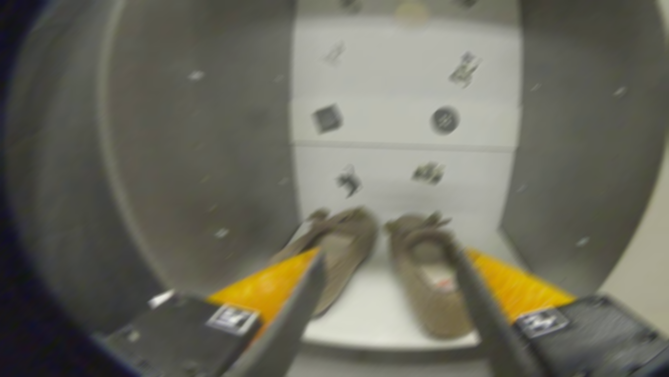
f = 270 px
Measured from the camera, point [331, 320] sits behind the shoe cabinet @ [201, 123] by 48 millimetres.
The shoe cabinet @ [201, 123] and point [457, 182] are 351 millimetres apart.
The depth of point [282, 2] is 282 millimetres.
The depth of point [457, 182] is 376 millimetres.
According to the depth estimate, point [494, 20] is 266 millimetres from the camera.
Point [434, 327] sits 208 millimetres from the camera.
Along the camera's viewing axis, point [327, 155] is 405 millimetres out.
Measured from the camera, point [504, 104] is 312 millimetres away.
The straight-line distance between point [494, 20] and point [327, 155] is 353 millimetres.
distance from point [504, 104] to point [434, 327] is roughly 346 millimetres
